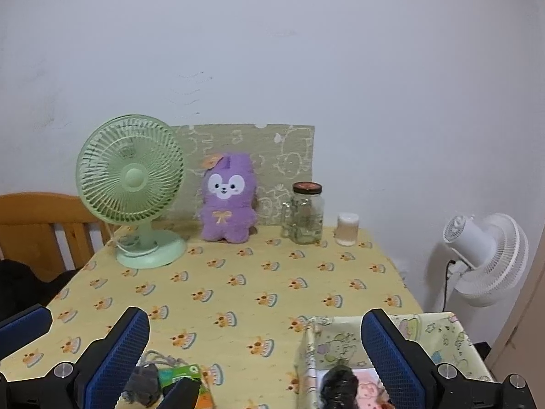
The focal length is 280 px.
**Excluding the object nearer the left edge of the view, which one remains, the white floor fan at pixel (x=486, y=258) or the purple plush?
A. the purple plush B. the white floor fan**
B. the white floor fan

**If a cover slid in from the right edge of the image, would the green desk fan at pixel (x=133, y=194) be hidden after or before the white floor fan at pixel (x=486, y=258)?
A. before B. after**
B. after

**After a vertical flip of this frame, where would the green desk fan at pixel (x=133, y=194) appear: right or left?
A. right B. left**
B. left

